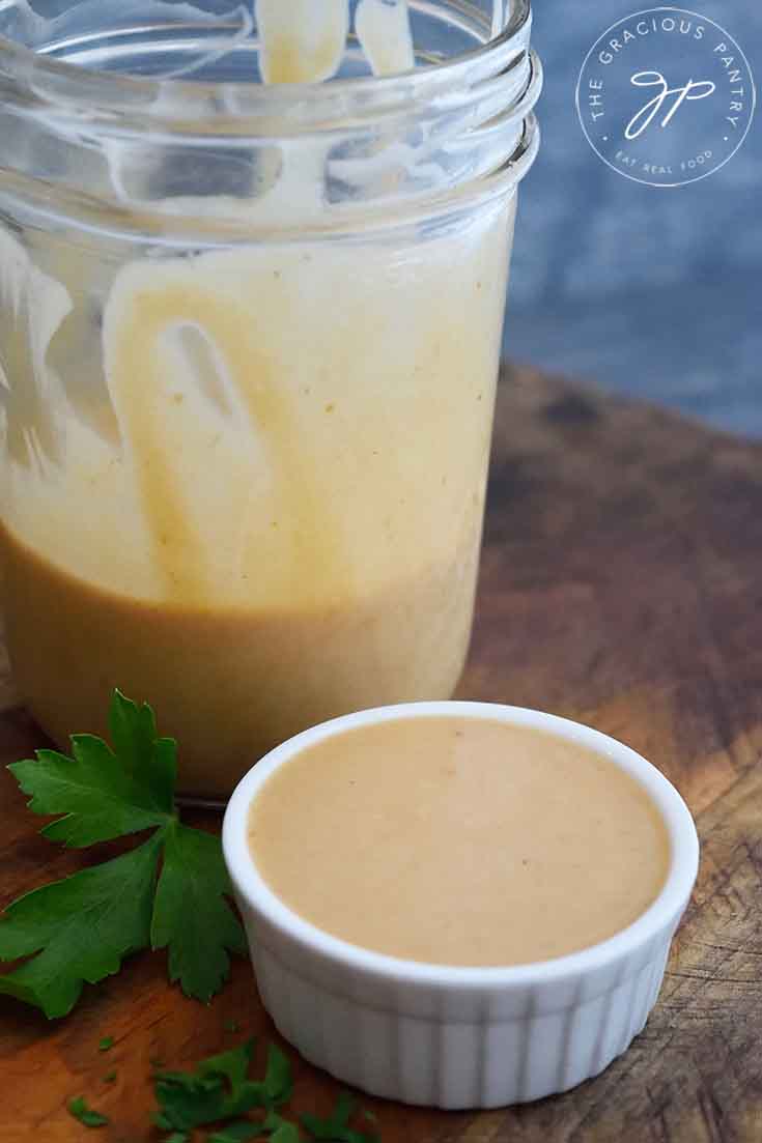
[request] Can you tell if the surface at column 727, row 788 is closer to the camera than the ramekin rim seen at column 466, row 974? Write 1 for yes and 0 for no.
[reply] 0
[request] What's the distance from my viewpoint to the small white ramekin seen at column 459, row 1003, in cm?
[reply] 36.4 centimeters
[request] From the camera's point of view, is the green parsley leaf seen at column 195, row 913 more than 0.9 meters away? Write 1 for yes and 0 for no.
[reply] 0
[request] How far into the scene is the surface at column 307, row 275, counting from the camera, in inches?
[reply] 15.4 inches
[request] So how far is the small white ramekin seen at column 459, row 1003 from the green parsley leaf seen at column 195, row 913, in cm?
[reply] 5.0 centimeters
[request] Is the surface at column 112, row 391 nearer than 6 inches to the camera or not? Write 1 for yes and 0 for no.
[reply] 0
